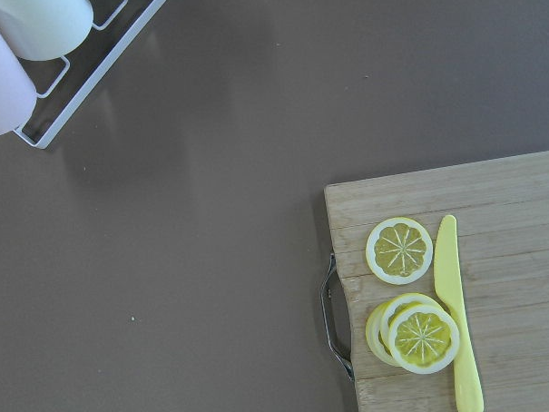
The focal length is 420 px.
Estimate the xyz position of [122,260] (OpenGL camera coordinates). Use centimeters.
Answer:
(-14.4, -5.2, -40.2)

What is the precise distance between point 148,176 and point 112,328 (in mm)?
148

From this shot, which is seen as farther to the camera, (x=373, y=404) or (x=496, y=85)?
(x=496, y=85)

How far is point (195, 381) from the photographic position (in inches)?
15.43

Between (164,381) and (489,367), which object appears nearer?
(489,367)

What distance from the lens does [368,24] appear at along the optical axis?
404 millimetres

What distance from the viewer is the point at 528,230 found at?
36.9 centimetres

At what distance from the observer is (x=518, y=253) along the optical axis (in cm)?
36.8

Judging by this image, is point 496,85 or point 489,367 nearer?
point 489,367

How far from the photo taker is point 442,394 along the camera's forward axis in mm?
363

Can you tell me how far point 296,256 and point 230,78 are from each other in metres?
0.182

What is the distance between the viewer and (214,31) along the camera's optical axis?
0.411 m

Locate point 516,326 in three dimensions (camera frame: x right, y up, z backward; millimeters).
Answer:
(209, -104, -364)

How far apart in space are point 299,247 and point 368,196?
7.8cm

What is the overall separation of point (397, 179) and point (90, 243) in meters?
0.294

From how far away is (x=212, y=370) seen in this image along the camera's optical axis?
39.2 centimetres

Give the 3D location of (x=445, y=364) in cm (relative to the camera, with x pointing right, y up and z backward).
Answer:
(14.1, -13.1, -35.0)

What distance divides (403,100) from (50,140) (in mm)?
342

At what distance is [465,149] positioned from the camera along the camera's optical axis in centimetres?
39.1

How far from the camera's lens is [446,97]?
0.395 metres

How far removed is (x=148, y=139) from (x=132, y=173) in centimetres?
3.7
